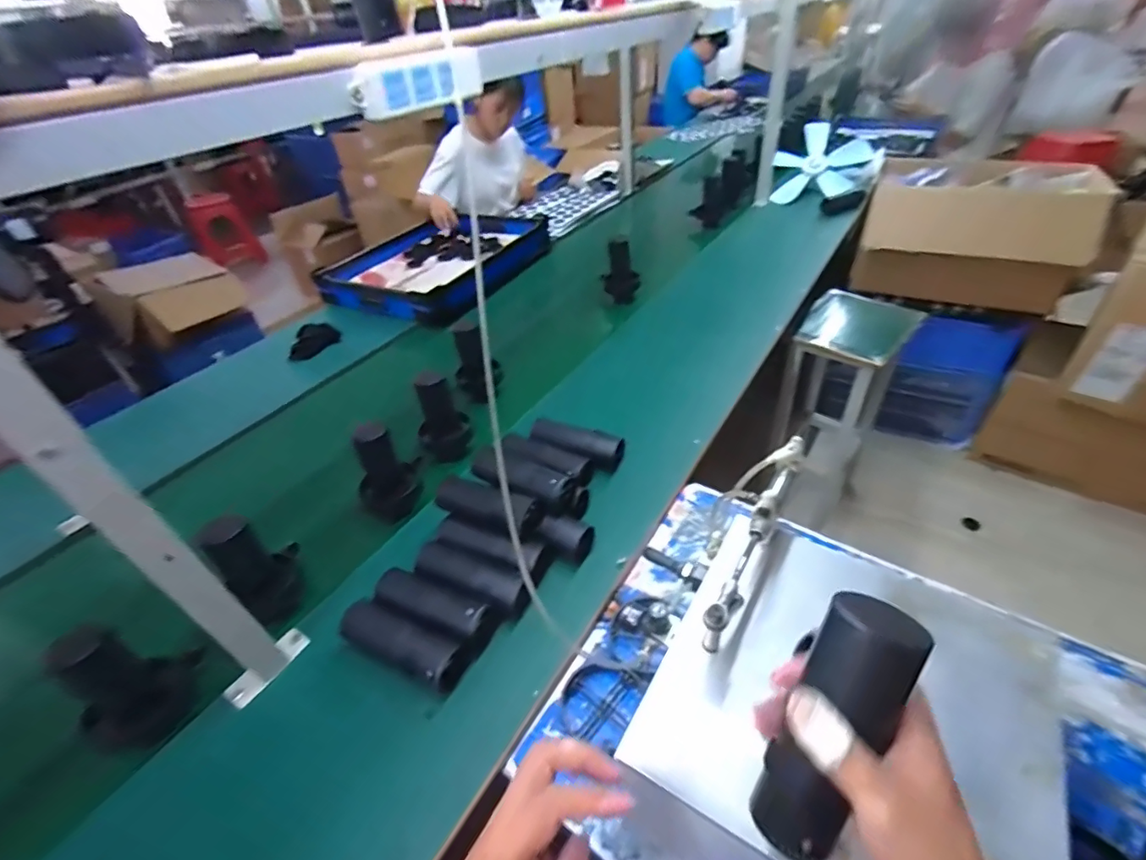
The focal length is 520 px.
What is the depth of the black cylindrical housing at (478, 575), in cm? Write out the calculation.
Endpoints: (420, 551), (528, 603)
Real span: about 16.3 cm
Span in pixels = sqrt((528 - 420)^2 + (603 - 551)^2) = 120 px
Distance from the camera = focal length * real span / span in pixels = 520 * 16.3 / 120 = 70.6 cm
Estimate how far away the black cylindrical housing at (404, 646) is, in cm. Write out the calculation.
Endpoints: (344, 613), (462, 675)
Real span: about 16.6 cm
Span in pixels = sqrt((462 - 344)^2 + (675 - 613)^2) = 133 px
Distance from the camera = focal length * real span / span in pixels = 520 * 16.6 / 133 = 64.9 cm
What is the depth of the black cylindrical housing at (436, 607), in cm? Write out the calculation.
Endpoints: (381, 577), (492, 636)
Real span: about 16.5 cm
Span in pixels = sqrt((492 - 381)^2 + (636 - 577)^2) = 126 px
Distance from the camera = focal length * real span / span in pixels = 520 * 16.5 / 126 = 68.1 cm
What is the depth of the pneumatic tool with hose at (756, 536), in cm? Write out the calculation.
Endpoints: (793, 436), (704, 649)
Real span: about 23.0 cm
Span in pixels = sqrt((793 - 704)^2 + (649 - 436)^2) = 231 px
Distance from the camera = focal length * real span / span in pixels = 520 * 23.0 / 231 = 51.8 cm
